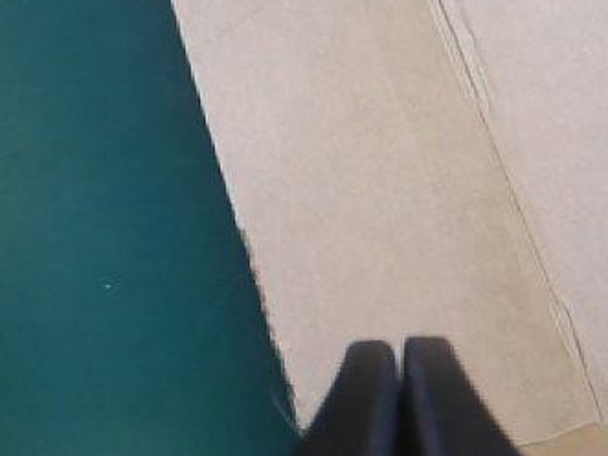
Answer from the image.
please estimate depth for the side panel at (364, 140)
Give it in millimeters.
About 322 mm.
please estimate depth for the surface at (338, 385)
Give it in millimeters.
About 103 mm.
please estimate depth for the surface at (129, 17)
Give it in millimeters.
About 349 mm.
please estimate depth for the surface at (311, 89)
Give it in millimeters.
About 329 mm.
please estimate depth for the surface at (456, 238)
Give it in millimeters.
About 308 mm.
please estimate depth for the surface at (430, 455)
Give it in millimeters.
About 88 mm.
